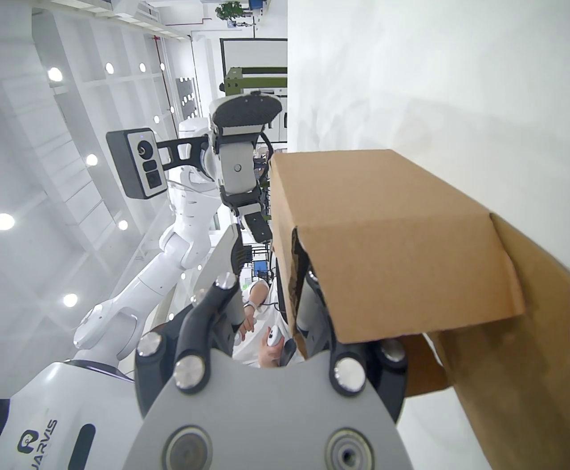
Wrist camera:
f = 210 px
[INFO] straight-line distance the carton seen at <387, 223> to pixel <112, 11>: 578 cm.
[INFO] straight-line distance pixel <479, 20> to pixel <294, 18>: 38 cm.
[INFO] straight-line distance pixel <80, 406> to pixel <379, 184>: 54 cm.
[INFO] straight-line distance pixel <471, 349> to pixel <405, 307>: 6 cm.
